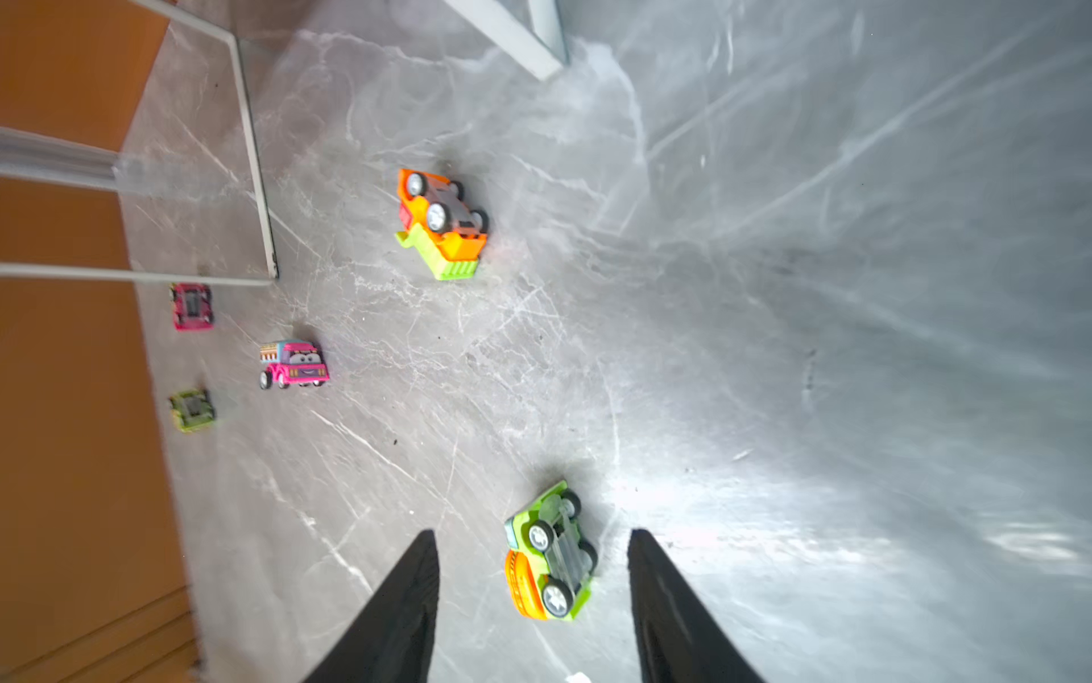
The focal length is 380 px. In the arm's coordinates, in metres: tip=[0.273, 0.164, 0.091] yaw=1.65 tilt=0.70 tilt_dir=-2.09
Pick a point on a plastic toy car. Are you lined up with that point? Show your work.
Plastic toy car: pixel (551, 560)
Where the gripper would land, going straight down: (637, 443)
Error right in the image ~ -0.026 m
Error up in the image ~ -0.044 m
Image right, in the arm's axes = (cos(yaw), sin(yaw)) = (cos(1.65), sin(1.65)) = (-0.079, 0.997)
Image up, in the arm's axes = (-sin(yaw), cos(yaw)) = (-0.997, -0.079)
Move = error right * image right + error up * image up = -0.026 * (-0.079, 0.997) + (-0.044) * (-0.997, -0.079) = (0.046, -0.022) m
Goal = tip + move = (0.273, 0.164) + (0.046, -0.022) = (0.319, 0.142) m
Distance to move = sqrt(0.046**2 + (-0.022)**2) = 0.051 m
Lined up (within 0.02 m)? 0.051 >= 0.02, so no
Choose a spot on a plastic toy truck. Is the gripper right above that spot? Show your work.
Plastic toy truck: pixel (293, 363)
Where the gripper would land, going straight down: (637, 443)
Error right in the image ~ -0.239 m
Error up in the image ~ 0.012 m
Image right, in the arm's axes = (cos(yaw), sin(yaw)) = (cos(1.65), sin(1.65)) = (-0.079, 0.997)
Image up, in the arm's axes = (-sin(yaw), cos(yaw)) = (-0.997, -0.079)
Move = error right * image right + error up * image up = -0.239 * (-0.079, 0.997) + 0.012 * (-0.997, -0.079) = (0.007, -0.239) m
Goal = tip + move = (0.273, 0.164) + (0.007, -0.239) = (0.280, -0.075) m
Distance to move = sqrt(0.007**2 + (-0.239)**2) = 0.239 m
Lined up (within 0.02 m)? 0.239 >= 0.02, so no
